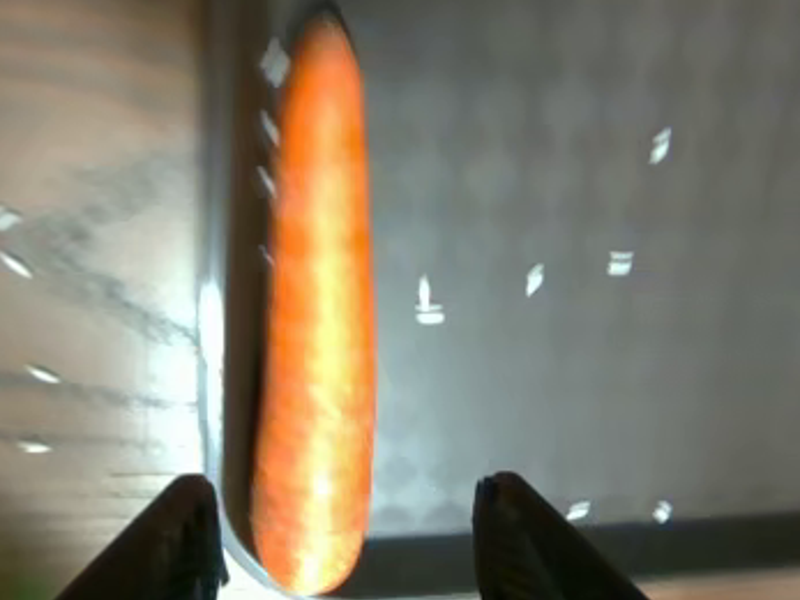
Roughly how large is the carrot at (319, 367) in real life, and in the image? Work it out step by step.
Real size ≈ 13.3 cm
Edges: (304, 594), (343, 30)
Apparent size = √((343 - 304)² + (594 - 30)²) = 565 px
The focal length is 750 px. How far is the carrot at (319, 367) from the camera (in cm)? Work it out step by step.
Depth = focal length × real size / apparent size = 750 × 13.3 / 565 = 17.7 cm
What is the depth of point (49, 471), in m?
0.195
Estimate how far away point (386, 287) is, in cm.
19.1
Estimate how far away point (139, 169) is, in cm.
17.2
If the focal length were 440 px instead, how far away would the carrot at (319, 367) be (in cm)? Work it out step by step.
Depth = focal length × real size / apparent size = 440 × 13.3 / 565 = 10.4 cm
